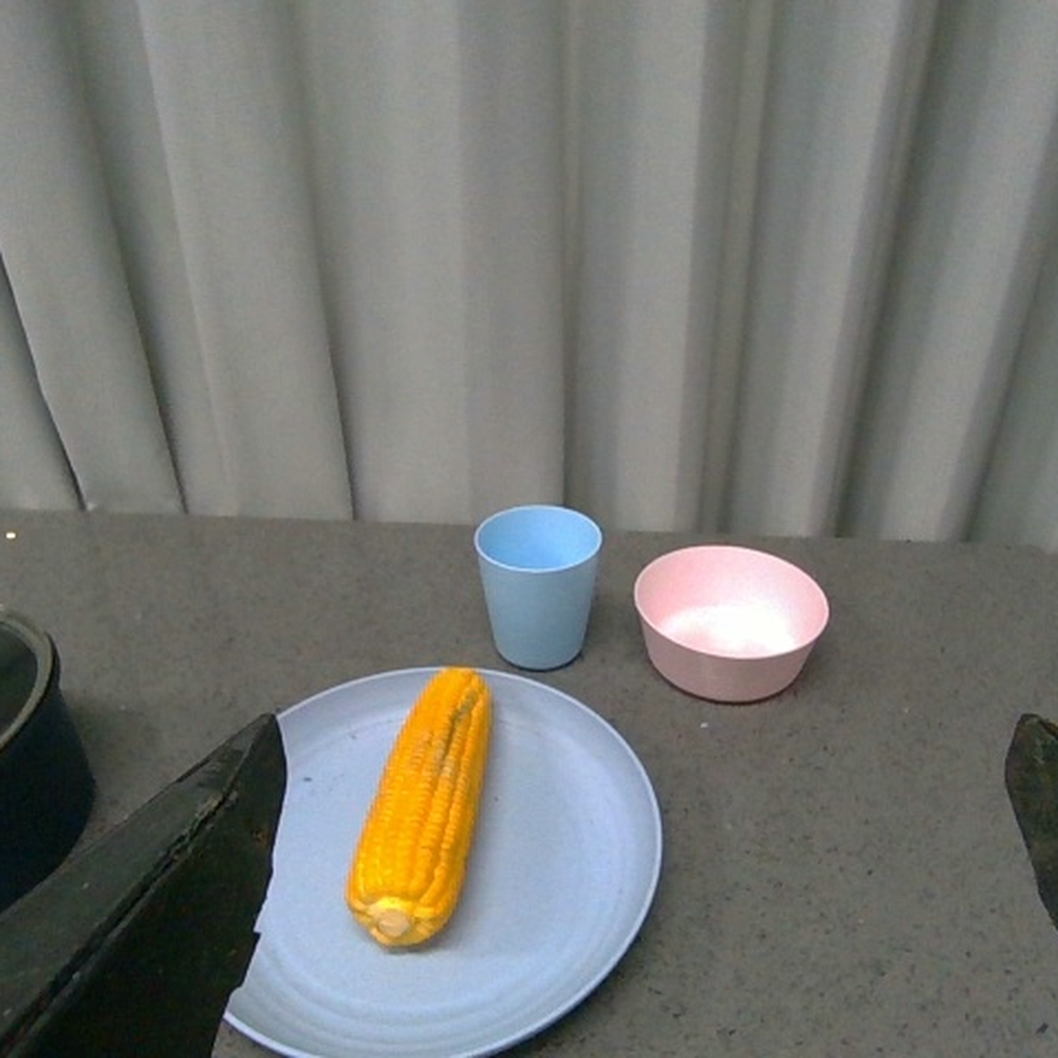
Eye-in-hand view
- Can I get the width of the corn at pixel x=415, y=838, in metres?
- It measures about 0.047 metres.
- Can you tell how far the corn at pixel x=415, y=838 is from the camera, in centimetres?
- The camera is 37.8 centimetres from the corn at pixel x=415, y=838.
